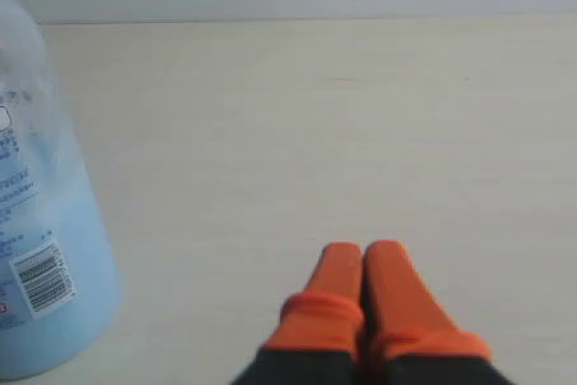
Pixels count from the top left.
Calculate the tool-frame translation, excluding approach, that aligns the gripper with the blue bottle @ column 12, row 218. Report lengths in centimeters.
left 14.7 cm / down 6.4 cm
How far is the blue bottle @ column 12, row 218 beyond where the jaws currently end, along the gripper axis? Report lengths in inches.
~5.5 in
